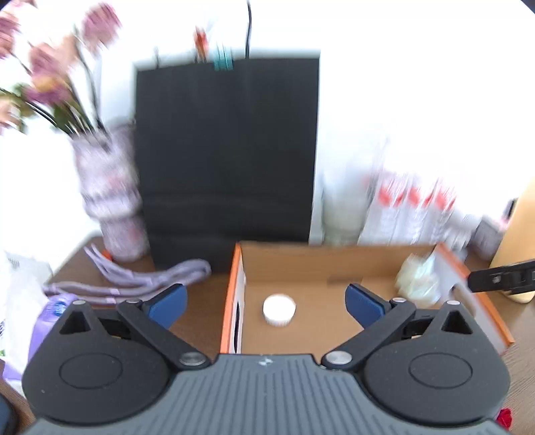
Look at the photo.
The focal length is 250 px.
Question: Suppose the length of the black bag near (225, 144) minus the length of the white bottle cap near (279, 307) came out below zero. Must something have gone wrong?
Answer: yes

Question: Is it a mistake to think the black bag near (225, 144) is smaller in real life than the white bottle cap near (279, 307)?
Answer: yes

